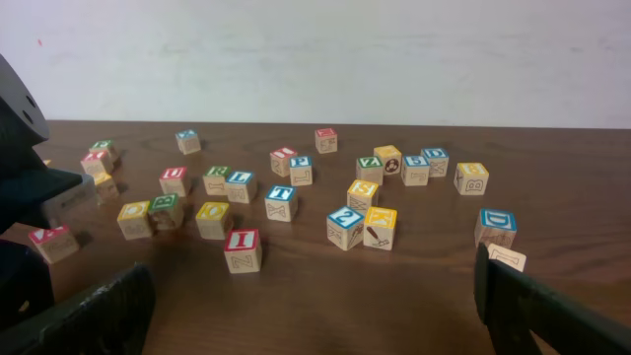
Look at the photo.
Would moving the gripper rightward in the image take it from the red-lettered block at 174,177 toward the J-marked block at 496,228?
Yes

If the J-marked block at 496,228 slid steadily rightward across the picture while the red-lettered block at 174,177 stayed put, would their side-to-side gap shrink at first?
No

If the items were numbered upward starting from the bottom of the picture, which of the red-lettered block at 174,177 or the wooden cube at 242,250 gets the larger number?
The red-lettered block

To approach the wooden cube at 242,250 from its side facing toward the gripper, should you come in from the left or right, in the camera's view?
Right

